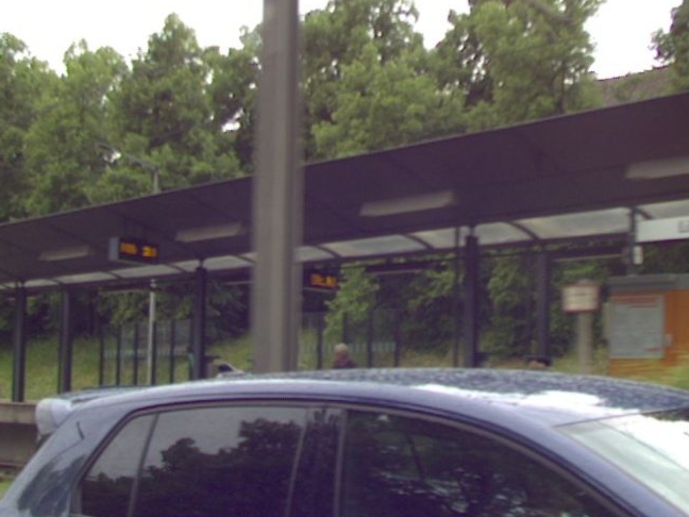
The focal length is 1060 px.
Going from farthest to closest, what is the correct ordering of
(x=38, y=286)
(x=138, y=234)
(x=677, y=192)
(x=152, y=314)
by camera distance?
(x=152, y=314)
(x=38, y=286)
(x=138, y=234)
(x=677, y=192)

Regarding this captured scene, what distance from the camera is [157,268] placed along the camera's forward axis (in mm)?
18615

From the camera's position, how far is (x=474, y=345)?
15.5m

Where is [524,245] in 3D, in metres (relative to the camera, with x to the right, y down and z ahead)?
(2.94, -0.19, 17.52)

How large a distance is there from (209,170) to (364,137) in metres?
10.0

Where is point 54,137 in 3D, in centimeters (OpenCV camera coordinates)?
(-1454, -583, 5345)

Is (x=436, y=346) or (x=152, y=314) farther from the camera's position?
(x=152, y=314)

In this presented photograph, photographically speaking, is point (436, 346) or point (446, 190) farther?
point (436, 346)

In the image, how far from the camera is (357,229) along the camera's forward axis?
54.1 ft

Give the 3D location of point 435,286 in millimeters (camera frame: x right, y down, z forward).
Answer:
(3424, 1076, 40344)

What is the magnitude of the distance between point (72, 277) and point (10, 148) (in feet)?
126

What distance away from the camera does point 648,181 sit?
40.4ft

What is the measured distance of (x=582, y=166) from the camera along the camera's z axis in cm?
1330

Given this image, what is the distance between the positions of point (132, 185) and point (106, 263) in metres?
28.0

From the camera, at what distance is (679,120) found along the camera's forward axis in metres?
11.8

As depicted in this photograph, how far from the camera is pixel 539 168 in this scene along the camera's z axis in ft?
43.3

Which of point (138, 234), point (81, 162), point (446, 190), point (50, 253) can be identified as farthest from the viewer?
point (81, 162)

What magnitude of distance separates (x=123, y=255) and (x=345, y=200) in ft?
15.0

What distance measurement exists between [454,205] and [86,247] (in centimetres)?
845

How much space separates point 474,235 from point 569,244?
2.08 m

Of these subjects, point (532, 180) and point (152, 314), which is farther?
point (152, 314)

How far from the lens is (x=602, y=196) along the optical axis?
13915 millimetres

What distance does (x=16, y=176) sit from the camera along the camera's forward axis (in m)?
58.8
